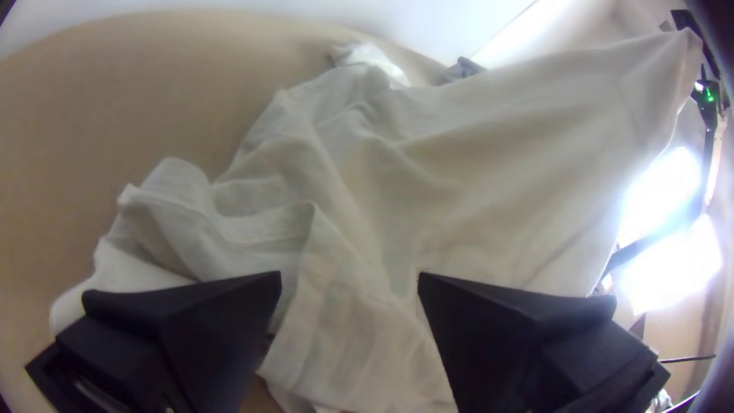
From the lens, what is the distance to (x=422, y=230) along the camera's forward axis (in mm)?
201

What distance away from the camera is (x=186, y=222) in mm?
99

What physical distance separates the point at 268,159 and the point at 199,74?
14.2 cm

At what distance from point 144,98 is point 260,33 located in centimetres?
19.1

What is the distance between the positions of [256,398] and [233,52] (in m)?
0.319

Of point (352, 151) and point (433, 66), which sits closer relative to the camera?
point (352, 151)

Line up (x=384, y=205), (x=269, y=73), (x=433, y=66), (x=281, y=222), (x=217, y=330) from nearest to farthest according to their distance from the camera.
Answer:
1. (x=217, y=330)
2. (x=281, y=222)
3. (x=384, y=205)
4. (x=269, y=73)
5. (x=433, y=66)

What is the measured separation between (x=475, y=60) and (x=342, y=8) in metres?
0.786

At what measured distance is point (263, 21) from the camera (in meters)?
0.293

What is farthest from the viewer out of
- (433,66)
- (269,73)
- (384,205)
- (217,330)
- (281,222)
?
(433,66)

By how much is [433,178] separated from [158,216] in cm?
19.0

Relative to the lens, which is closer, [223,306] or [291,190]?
[223,306]

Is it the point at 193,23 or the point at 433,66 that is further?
the point at 433,66

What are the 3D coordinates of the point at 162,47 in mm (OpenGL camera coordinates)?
(-196, 172, -185)

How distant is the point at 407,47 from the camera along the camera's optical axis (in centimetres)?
72.8

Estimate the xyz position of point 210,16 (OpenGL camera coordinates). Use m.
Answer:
(-0.183, 0.259, -0.242)

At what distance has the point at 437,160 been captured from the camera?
0.207 m

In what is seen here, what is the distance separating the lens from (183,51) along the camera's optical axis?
0.198m

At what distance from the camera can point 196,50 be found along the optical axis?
208 mm

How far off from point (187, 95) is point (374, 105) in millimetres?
190

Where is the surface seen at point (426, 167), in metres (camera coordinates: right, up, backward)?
(0.064, 0.037, -0.209)

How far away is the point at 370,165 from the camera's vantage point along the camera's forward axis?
211mm

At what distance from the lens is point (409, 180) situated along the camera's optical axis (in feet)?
0.682
